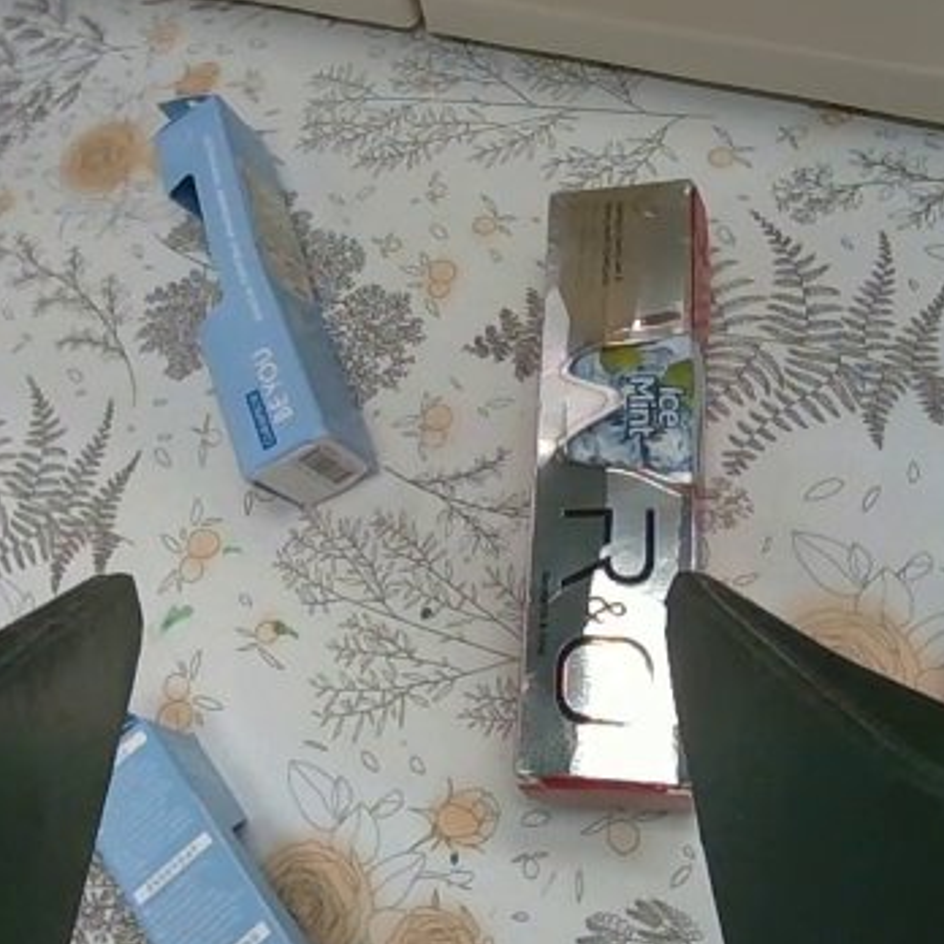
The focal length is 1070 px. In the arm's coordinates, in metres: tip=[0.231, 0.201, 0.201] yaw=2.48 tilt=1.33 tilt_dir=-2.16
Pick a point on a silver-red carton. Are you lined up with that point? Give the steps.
Silver-red carton: at (622, 481)
Spot straight below the gripper: (566, 769)
Gap right in the picture ≈ 0.021 m
Gap up in the picture ≈ 0.077 m
Picture right, in the arm's axes = (cos(yaw), sin(yaw)) = (cos(2.48), sin(2.48)) = (-0.789, 0.614)
Picture up, in the arm's axes = (-sin(yaw), cos(yaw)) = (-0.614, -0.789)
Move = gap right × picture right + gap up × picture up = 0.021 × (-0.789, 0.614) + 0.077 × (-0.614, -0.789) = (-0.064, -0.048) m
Target = tip + move = (0.231, 0.201) + (-0.064, -0.048) = (0.167, 0.153) m
Length of the move = √((-0.064)² + (-0.048)²) = 0.080 m
Lined up (within 0.02 m)? 0.080 ≥ 0.02, so no
